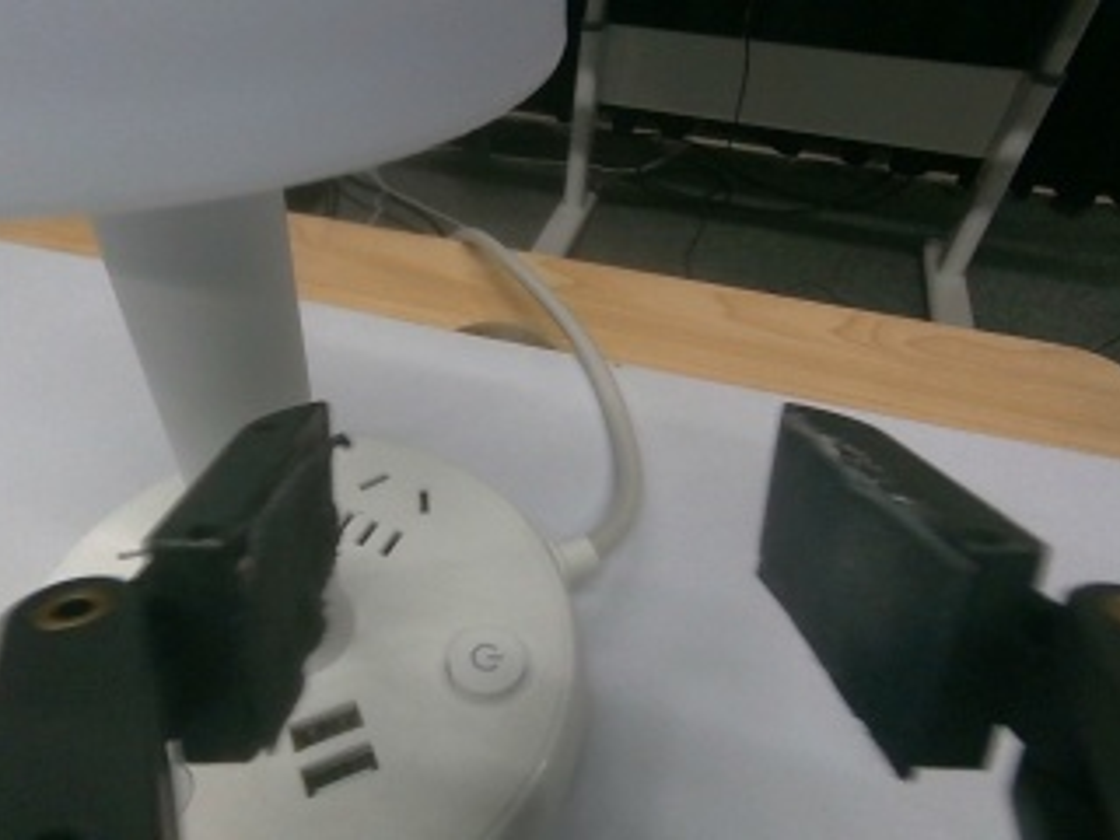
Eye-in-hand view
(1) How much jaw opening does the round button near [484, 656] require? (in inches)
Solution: My estimate is 0.6 in.
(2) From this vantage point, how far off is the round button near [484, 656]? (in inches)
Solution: It's about 5.9 in away.
